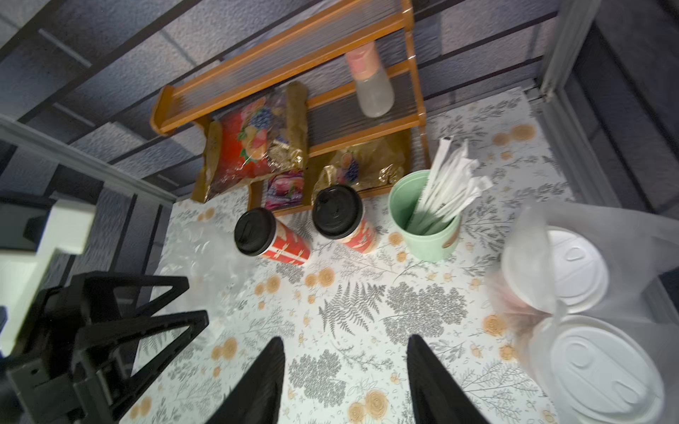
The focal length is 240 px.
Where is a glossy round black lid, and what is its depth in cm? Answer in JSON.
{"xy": [338, 205], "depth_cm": 38.0}
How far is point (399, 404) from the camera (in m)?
0.410
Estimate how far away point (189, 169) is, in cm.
77.3
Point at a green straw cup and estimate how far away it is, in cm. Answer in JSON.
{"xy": [432, 248], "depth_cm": 38.3}
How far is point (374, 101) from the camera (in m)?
0.423
